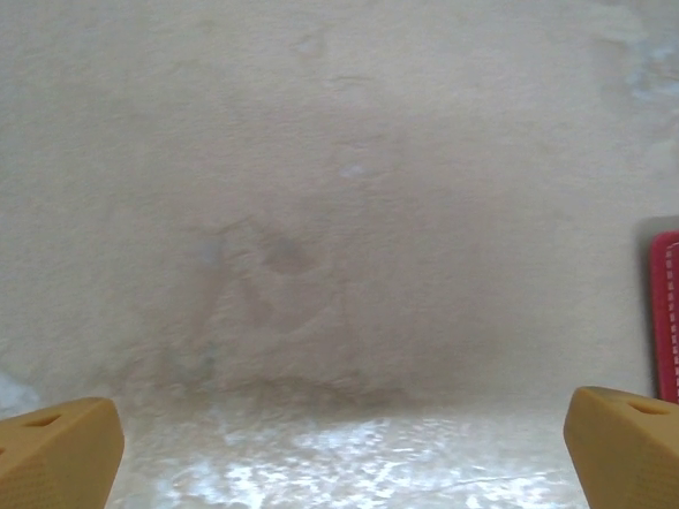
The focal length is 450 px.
Distance of the point at column 502, row 139 from the lens, in centimetres? Answer in a sentence.

The point at column 502, row 139 is at a depth of 12.4 cm.

Calculate the distance from the point at column 472, row 252 to the point at column 377, row 263. I need it in centimetres. Answer in a sentence.

Measured in 3D, the distance from the point at column 472, row 252 to the point at column 377, row 263 is 2.6 cm.

Give me the direct distance from the point at column 502, row 139 to the point at column 90, row 180. I need it in centimetres. Answer in a sentence.

The segment joining the point at column 502, row 139 and the point at column 90, row 180 has a length of 11.2 cm.

The point at column 6, row 233 is how far from the camera, in centimetres? Answer in a sentence.

The distance from the camera to the point at column 6, row 233 is 11.6 cm.

Tell me the distance from the viewpoint to the point at column 90, row 180. I need it in centimetres. Answer in a sentence.

Looking through the camera, the point at column 90, row 180 is about 11.7 cm away.

What's the depth of the point at column 377, row 263 in this frame, in centimetres? Answer in a sentence.

Looking through the camera, the point at column 377, row 263 is about 12.3 cm away.

camera to the point at column 525, row 446 distance pls
I need it in centimetres. Answer in a sentence.

The estimated depth of the point at column 525, row 446 from the camera is 12.7 cm.

Give me the range from the camera to the point at column 472, row 252. I need it in centimetres. Answer in a sentence.

The range from the camera to the point at column 472, row 252 is 12.5 cm.

